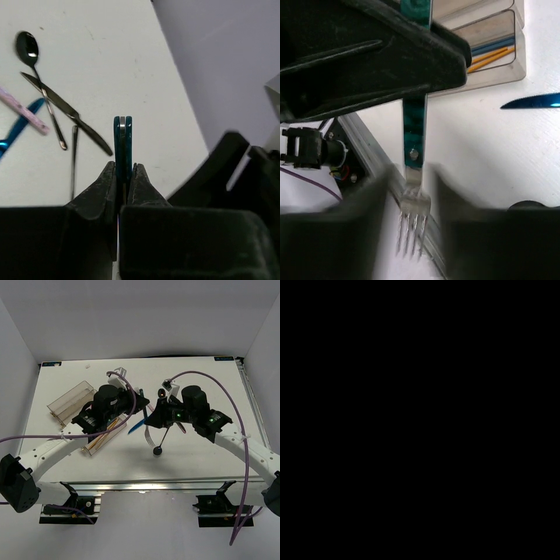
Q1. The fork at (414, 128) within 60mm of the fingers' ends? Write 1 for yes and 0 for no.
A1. 1

